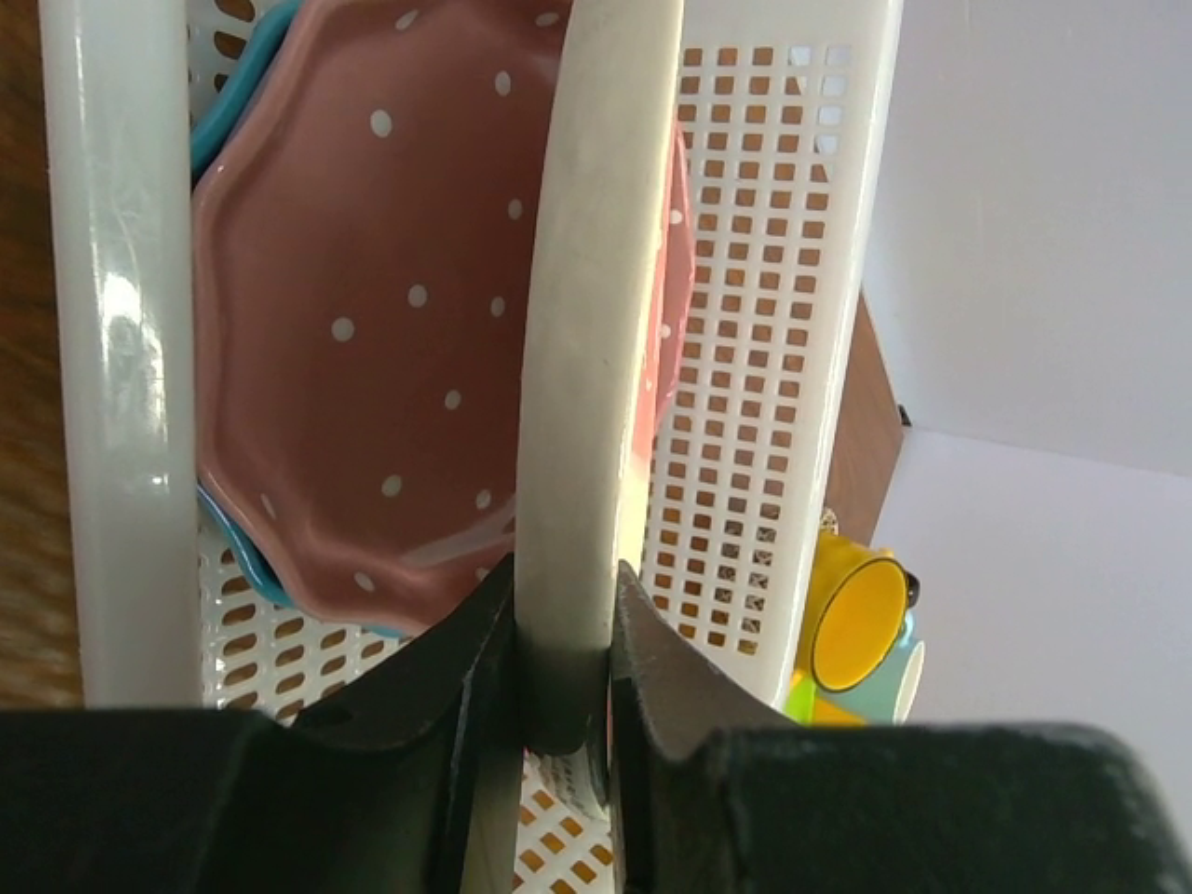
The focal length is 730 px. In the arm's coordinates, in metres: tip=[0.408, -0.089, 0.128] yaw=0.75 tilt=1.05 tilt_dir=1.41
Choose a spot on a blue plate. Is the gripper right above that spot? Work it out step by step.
Blue plate: at (256, 565)
Spot straight below the gripper: (334, 495)
Offset right in the image ≈ -0.021 m
Offset up in the image ≈ -0.014 m
Image right, in the arm's axes = (cos(yaw), sin(yaw)) = (cos(0.75), sin(0.75)) = (0.732, 0.682)
Image up, in the arm's axes = (-sin(yaw), cos(yaw)) = (-0.682, 0.732)
Move = offset right × image right + offset up × image up = -0.021 × (0.732, 0.682) + (-0.014) × (-0.682, 0.732) = (-0.006, -0.025) m
Target = tip + move = (0.408, -0.089) + (-0.006, -0.025) = (0.402, -0.114) m
Distance to move = √((-0.006)² + (-0.025)²) = 0.026 m
Lined up (within 0.02 m)? 0.026 ≥ 0.02, so no
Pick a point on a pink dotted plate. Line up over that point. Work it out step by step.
Pink dotted plate: at (356, 373)
Spot straight below the gripper: (334, 495)
Offset right in the image ≈ 0.009 m
Offset up in the image ≈ 0.031 m
Image right, in the arm's axes = (cos(yaw), sin(yaw)) = (cos(0.75), sin(0.75)) = (0.732, 0.682)
Image up, in the arm's axes = (-sin(yaw), cos(yaw)) = (-0.682, 0.732)
Move = offset right × image right + offset up × image up = 0.009 × (0.732, 0.682) + 0.031 × (-0.682, 0.732) = (-0.015, 0.029) m
Target = tip + move = (0.408, -0.089) + (-0.015, 0.029) = (0.393, -0.060) m
Distance to move = √((-0.015)² + 0.029²) = 0.033 m
Already lined up (within 0.02 m)? 0.033 ≥ 0.02, so no
